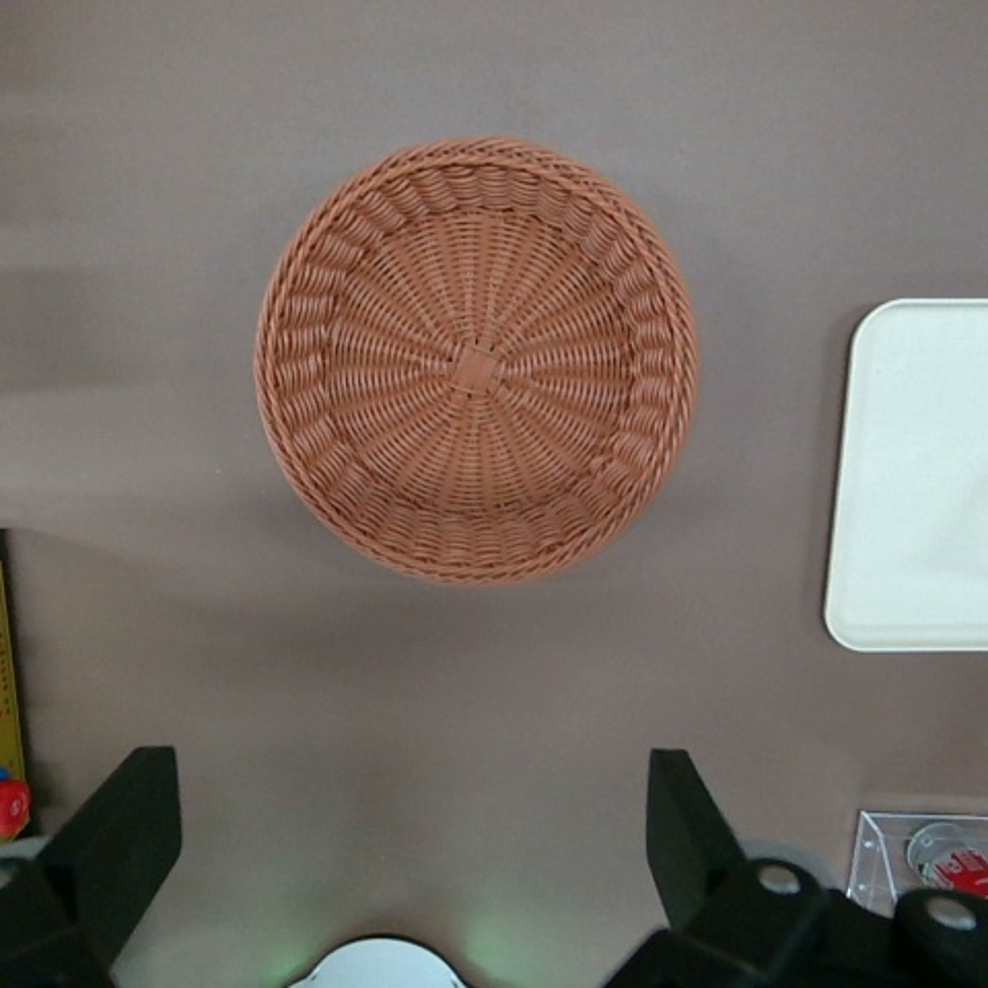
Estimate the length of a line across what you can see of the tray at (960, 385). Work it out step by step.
Physical size ≈ 26.6 cm
Opposite edges: (978, 301), (978, 649)
Apparent size = 649 - 301 = 348 px
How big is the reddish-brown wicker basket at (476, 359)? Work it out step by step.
Physical size ≈ 28.7 cm
Opposite edges: (476, 140), (476, 581)
Apparent size = 581 - 140 = 441 px
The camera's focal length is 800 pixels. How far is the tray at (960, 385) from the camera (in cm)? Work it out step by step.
Depth = focal length · physical size / apparent size = 800 · 26.6 / 348 = 61.1 cm
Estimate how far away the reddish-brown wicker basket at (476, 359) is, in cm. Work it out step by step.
Depth = focal length · physical size / apparent size = 800 · 28.7 / 441 = 52.1 cm
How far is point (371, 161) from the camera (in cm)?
54.9
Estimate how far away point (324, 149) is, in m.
0.55
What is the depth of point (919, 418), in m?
0.58
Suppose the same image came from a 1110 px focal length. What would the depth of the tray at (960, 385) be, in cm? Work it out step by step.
Depth = focal length · physical size / apparent size = 1110 · 26.6 / 348 = 84.8 cm
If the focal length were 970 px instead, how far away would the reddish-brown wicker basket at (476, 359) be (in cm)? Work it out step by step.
Depth = focal length · physical size / apparent size = 970 · 28.7 / 441 = 63.1 cm
